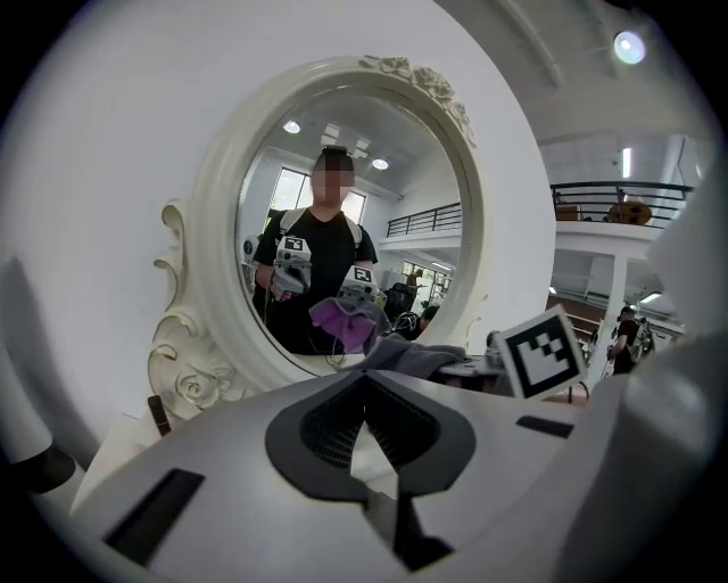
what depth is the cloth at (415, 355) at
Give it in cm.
17.2
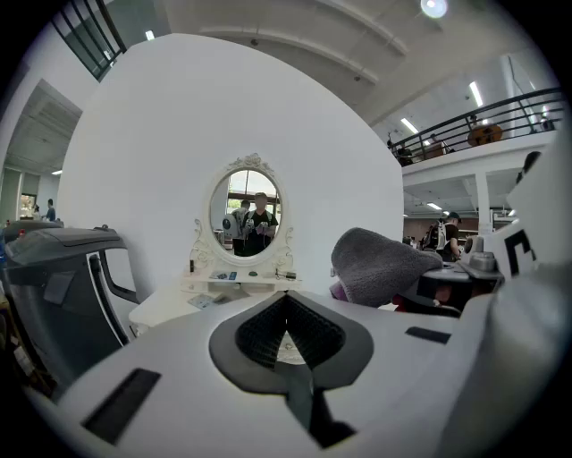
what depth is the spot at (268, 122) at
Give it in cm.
79.1
